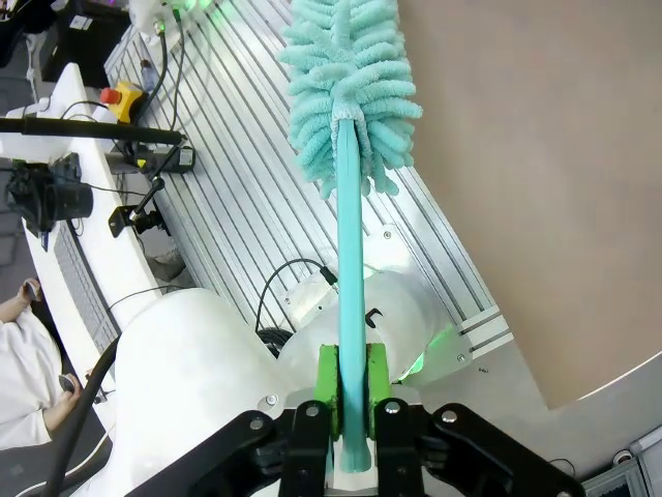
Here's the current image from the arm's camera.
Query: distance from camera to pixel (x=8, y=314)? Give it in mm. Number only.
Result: 984
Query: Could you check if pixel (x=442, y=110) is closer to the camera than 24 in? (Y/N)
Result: Y
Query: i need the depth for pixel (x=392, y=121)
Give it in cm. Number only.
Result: 15.5
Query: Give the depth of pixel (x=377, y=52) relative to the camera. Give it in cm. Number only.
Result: 14.4
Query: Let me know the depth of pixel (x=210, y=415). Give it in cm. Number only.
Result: 21.2
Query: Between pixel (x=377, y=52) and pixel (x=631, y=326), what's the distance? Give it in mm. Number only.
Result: 370
